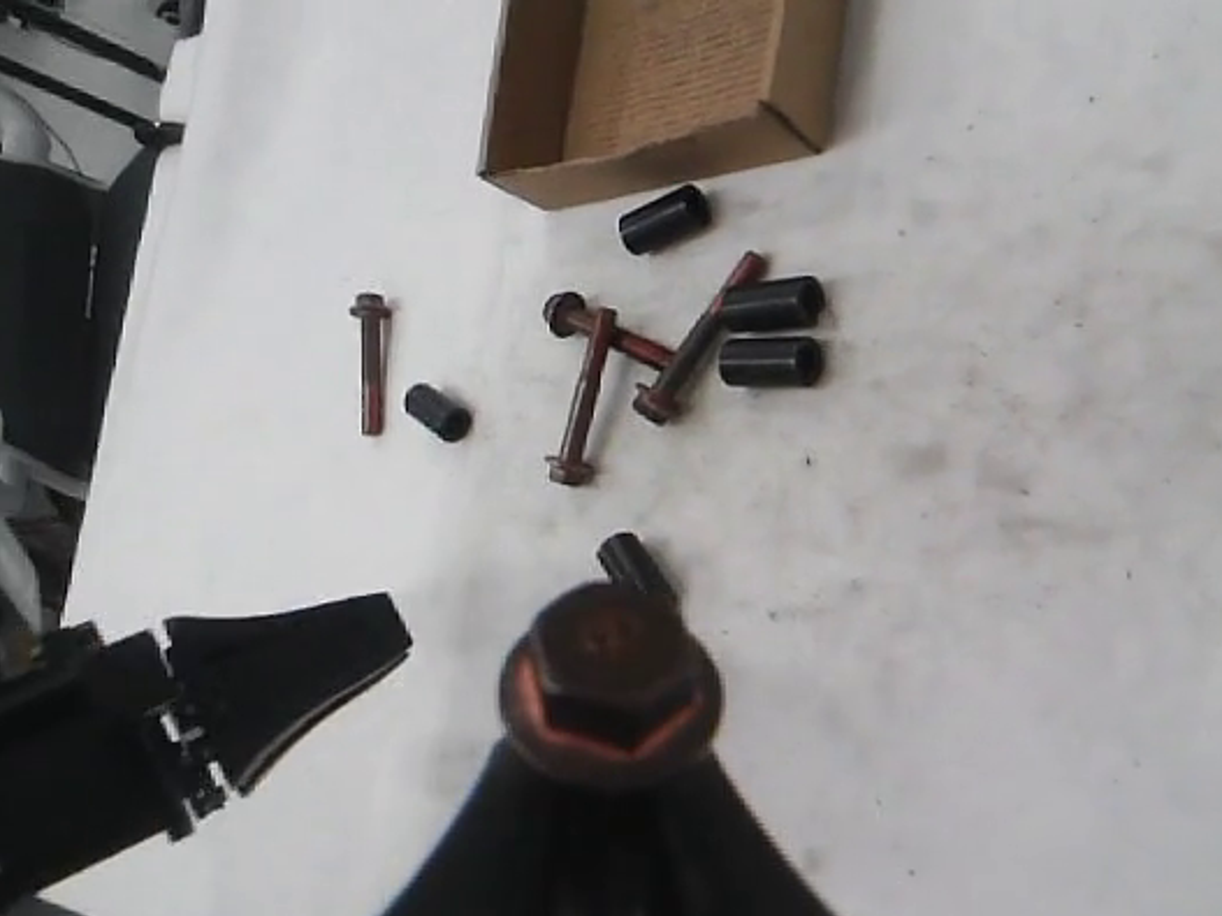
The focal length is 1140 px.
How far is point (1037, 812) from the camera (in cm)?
32.2
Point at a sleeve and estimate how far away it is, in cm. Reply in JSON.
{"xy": [439, 411], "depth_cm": 51.6}
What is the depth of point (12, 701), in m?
0.333
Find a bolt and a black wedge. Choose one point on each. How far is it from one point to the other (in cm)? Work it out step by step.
Bolt: pixel (608, 682), depth ≈ 9.9 cm
Black wedge: pixel (295, 669), depth ≈ 36.6 cm
Gap in the image plane ≈ 10.7 cm
Depth gap = 36.6 - 9.9 = 26.7 cm
Straight-line distance = sqrt(gap in the image plane^2 + depth gap^2) = sqrt(10.7^2 + 26.7^2) = 28.8 cm
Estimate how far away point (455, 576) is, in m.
0.509
